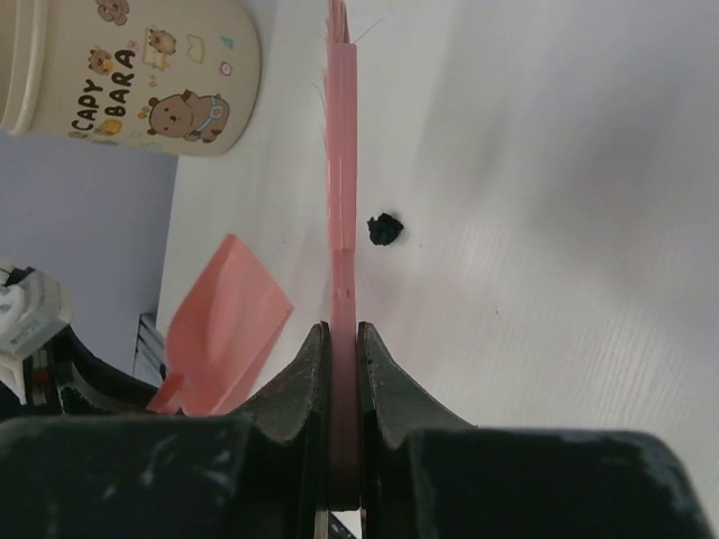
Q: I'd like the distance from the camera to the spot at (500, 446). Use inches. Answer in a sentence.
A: Seen from the camera, the spot at (500, 446) lies at a depth of 1.4 in.
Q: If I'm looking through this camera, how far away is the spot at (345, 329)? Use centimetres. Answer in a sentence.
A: Relative to the camera, the spot at (345, 329) sits at a depth of 13.0 cm.
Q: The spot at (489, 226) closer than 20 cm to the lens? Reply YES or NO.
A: NO
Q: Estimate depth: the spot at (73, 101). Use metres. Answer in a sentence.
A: The spot at (73, 101) lies at roughly 0.432 m from the camera.
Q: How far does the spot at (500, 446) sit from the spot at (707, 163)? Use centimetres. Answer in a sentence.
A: Taking depth into account, the spot at (707, 163) and the spot at (500, 446) are 28.7 cm apart.
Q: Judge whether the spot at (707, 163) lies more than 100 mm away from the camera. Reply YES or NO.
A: YES
